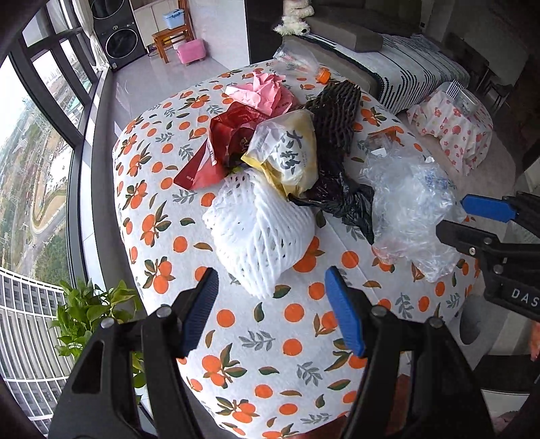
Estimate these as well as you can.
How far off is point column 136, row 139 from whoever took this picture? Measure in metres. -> 0.324
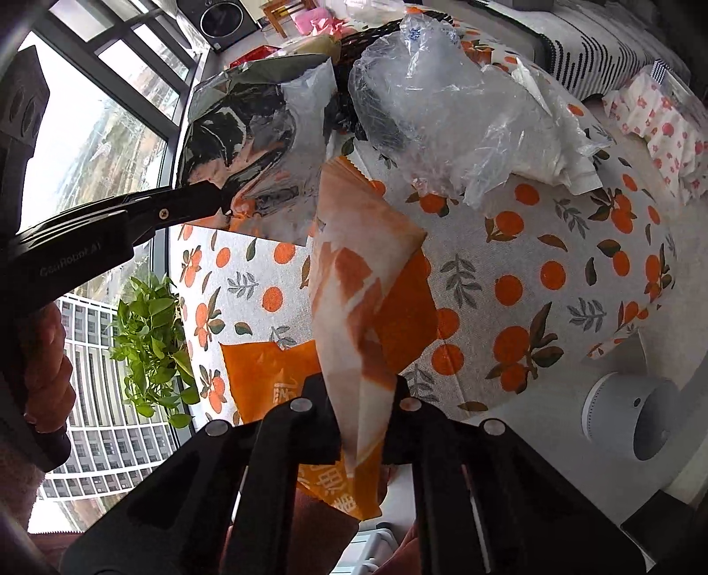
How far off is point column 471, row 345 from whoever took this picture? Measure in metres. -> 0.174
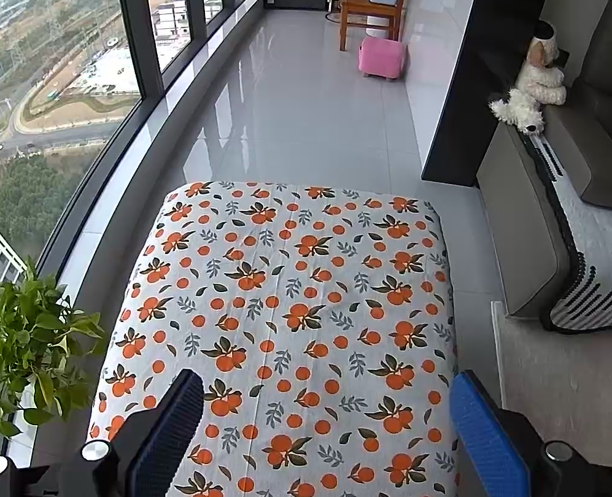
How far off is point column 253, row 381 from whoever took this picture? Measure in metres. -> 0.506
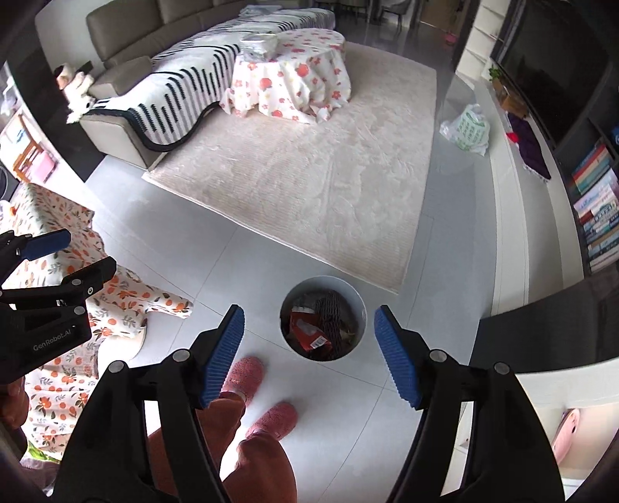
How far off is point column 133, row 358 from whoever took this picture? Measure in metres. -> 0.719
